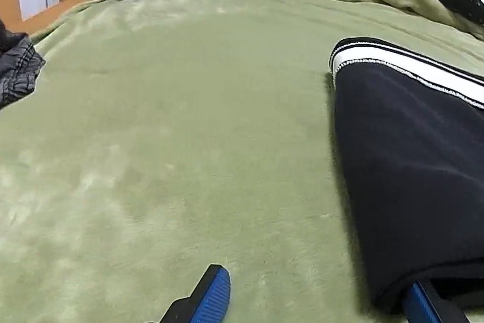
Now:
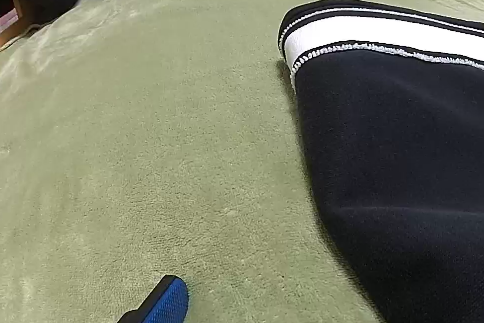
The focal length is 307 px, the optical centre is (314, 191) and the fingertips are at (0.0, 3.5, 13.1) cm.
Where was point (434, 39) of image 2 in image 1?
[439, 80]
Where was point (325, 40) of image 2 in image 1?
[360, 56]
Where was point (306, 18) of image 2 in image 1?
[352, 45]
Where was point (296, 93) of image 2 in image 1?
[335, 93]
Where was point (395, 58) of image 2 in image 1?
[403, 77]
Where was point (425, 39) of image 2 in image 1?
[432, 74]
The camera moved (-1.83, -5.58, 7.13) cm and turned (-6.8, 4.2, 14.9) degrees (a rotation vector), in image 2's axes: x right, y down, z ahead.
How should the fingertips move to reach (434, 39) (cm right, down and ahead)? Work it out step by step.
Same point in image 1: (439, 80)
Lens distortion: too large to triangulate
Depth by eye ≈ 17.1 cm
Right of the camera ≈ 7.8 cm
Down from the camera ≈ -9.9 cm
Offset = (right, down, depth) - fingertips = (7.8, -9.9, 17.1) - (0.0, 3.5, 13.1) = (7.8, -13.4, 4.0) cm
Between the fingers? no
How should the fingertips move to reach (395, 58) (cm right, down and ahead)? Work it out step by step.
Same point in image 1: (403, 77)
Lens distortion: large, but it has little effect on this depth
Corrected for the turn = (403, 77) rotated by (6.8, -4.2, -14.9) degrees = (345, 19)
Shift in x = 345 - 395 = -50 px
Pixels from centre = 345 - 314 = 31 px
Depth = (focal length × move right - pixels from centre × move ahead) / shift = (307 × (-1.83) - 31 × 7.13) / (-50) = (-561.81 - 221.03) / (-50) = -782.84 / (-50) = 15.7 cm
Right of the camera ≈ 4.6 cm
Down from the camera ≈ -7.5 cm
Offset = (right, down, depth) - fingertips = (4.6, -7.5, 15.7) - (0.0, 3.5, 13.1) = (4.6, -11.0, 2.6) cm
Between the fingers? no
